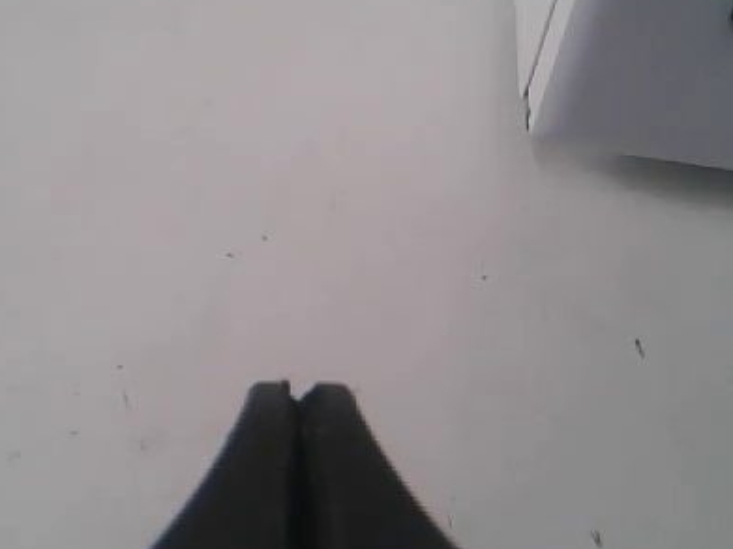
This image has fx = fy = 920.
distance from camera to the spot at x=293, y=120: 370mm
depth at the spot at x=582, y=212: 354mm
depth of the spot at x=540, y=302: 317mm
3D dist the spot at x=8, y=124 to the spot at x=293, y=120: 112mm
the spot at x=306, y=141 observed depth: 361mm
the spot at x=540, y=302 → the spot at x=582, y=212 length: 54mm
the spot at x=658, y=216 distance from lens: 360mm
